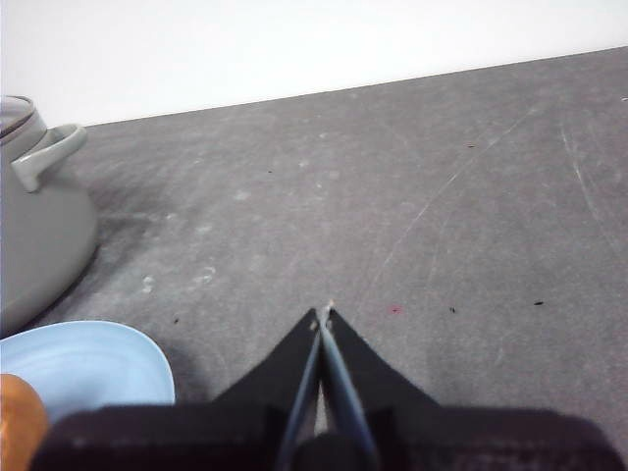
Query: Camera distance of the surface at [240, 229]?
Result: 41.3 centimetres.
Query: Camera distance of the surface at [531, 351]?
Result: 25.0 centimetres.
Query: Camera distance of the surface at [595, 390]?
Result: 22.6 centimetres.
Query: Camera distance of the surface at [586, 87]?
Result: 54.5 centimetres.
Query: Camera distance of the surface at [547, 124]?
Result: 48.1 centimetres.
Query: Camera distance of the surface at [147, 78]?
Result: 73.4 centimetres.
